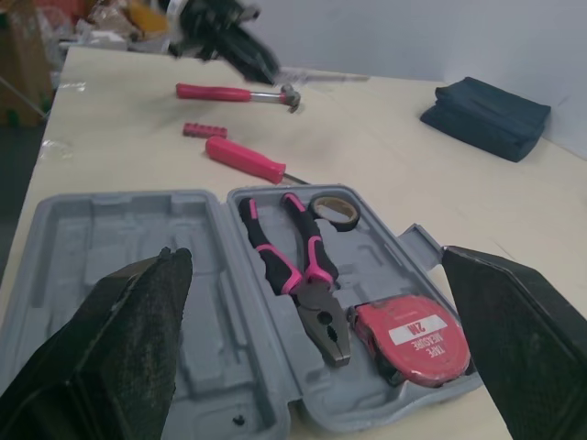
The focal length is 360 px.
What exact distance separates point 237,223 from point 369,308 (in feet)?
0.36

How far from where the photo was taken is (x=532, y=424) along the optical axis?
64 millimetres

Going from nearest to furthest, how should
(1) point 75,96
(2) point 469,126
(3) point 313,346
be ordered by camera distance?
(3) point 313,346 → (1) point 75,96 → (2) point 469,126

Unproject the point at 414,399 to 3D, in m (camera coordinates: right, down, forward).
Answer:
(0.063, 0.093, 0.185)

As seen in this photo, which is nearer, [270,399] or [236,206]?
[270,399]

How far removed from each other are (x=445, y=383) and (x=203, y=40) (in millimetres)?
351

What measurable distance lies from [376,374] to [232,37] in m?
0.31

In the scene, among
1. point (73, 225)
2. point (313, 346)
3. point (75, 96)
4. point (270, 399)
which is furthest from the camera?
point (75, 96)

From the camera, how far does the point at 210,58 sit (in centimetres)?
37.0

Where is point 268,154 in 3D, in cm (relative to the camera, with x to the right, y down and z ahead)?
(-2.6, -7.2, 39.2)

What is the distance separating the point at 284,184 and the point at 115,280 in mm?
288

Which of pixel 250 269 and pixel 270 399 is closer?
pixel 270 399

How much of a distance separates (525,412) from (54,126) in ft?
1.43

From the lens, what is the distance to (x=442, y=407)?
193 millimetres

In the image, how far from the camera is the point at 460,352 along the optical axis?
20.3cm

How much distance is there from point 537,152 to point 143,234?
0.62 meters

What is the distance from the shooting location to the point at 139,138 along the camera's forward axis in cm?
37.2

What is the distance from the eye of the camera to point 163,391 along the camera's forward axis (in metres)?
0.07

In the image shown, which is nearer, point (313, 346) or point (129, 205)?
point (313, 346)

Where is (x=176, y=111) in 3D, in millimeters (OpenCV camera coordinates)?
(-142, -133, 438)

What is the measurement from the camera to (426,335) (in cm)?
20.9

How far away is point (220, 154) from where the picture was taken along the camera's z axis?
1.178 feet

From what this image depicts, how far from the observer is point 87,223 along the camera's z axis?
0.25 meters
